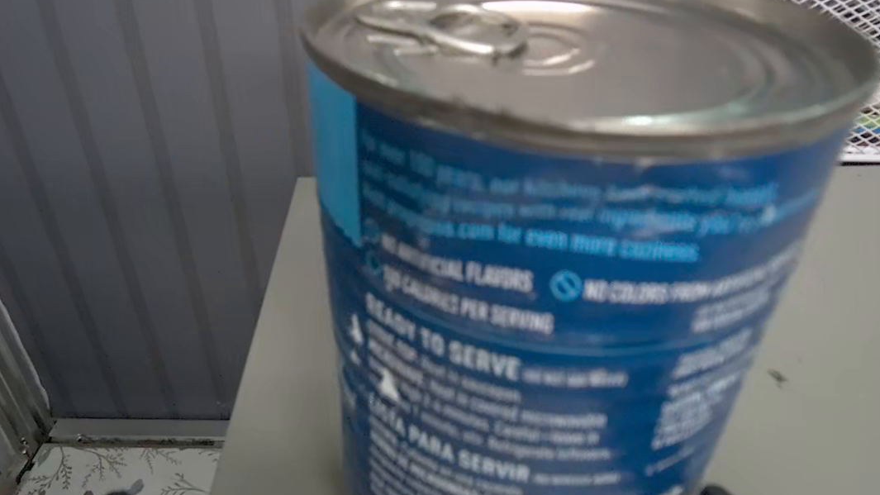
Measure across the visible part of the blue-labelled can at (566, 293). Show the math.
Physical size ≈ 6.6 cm
Opposite edges: (318, 187), (745, 370)
Size in the image = sqrt((745 - 318)^2 + (370 - 187)^2) = 465 px
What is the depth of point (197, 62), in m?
0.41
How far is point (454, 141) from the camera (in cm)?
6.2
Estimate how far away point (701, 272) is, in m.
0.07
